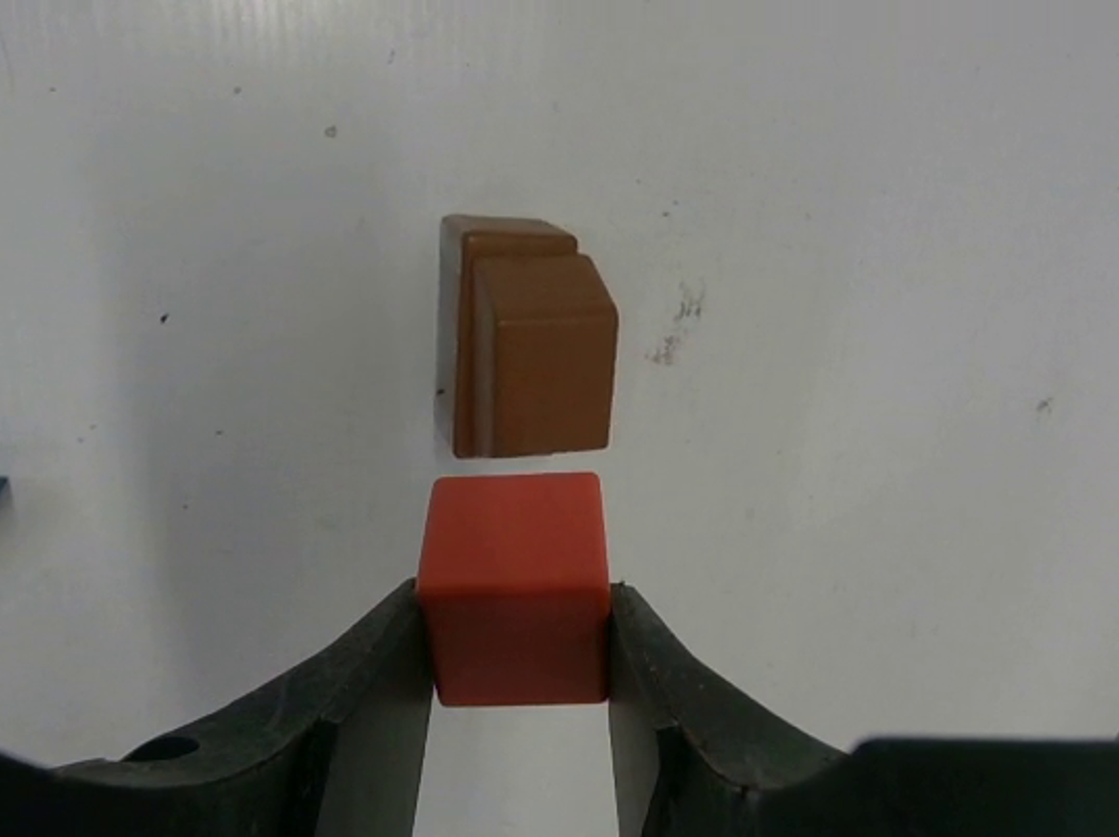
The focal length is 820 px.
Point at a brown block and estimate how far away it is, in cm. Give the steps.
Position in the image: (544, 313)
Opposite edges: (545, 257), (545, 452)
Apparent size = 452 - 257 = 195 px
Actual size ≈ 4.7 cm
Depth = focal length · actual size / apparent size = 820 · 4.7 / 195 = 19.8 cm
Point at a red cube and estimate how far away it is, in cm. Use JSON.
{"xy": [513, 573], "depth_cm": 12.7}
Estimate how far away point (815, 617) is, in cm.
33.2
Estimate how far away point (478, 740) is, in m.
0.30
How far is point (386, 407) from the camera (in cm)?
23.7
